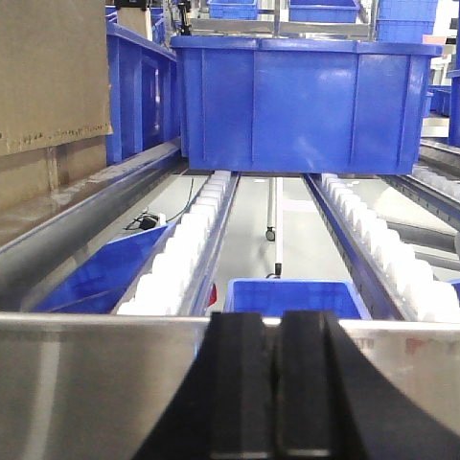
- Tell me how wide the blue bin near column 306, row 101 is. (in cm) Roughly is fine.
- ~18 cm
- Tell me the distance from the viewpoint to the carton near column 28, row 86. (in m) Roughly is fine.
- ~0.36 m
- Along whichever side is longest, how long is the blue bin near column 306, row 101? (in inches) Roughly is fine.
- ~13 in
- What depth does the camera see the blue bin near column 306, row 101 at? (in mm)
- ~648 mm
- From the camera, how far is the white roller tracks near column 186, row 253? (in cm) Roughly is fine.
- ~34 cm
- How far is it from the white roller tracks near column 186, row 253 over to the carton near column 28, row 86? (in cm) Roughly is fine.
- ~18 cm
